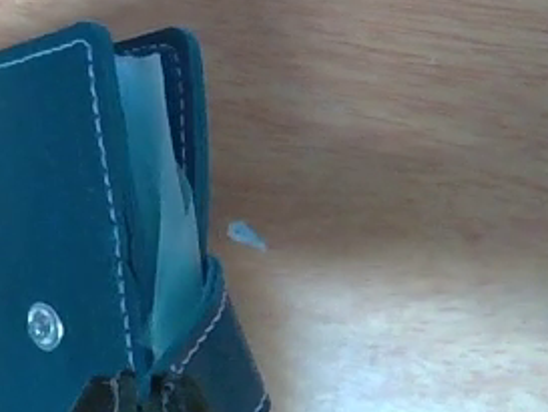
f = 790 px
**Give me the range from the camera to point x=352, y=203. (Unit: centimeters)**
It's 17.2 cm away.

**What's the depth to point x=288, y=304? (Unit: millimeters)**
Looks like 176 mm.

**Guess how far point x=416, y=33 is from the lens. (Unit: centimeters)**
The camera is 16.6 cm from point x=416, y=33.

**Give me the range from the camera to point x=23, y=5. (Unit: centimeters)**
Somewhere near 17.5 cm.

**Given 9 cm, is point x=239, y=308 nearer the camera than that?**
No.

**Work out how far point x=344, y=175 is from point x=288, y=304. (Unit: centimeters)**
Around 3.0 cm, point to point.

